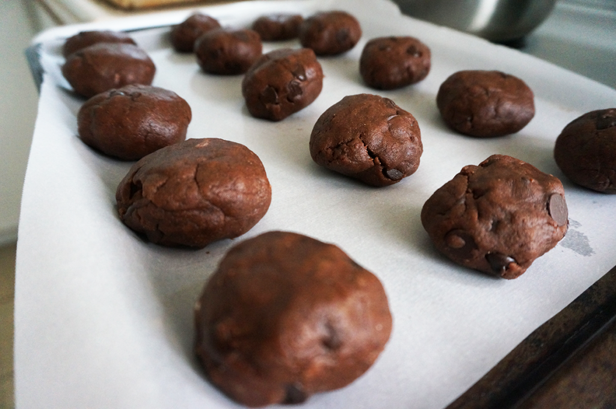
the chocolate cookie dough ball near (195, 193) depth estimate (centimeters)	16
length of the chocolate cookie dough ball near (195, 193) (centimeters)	5
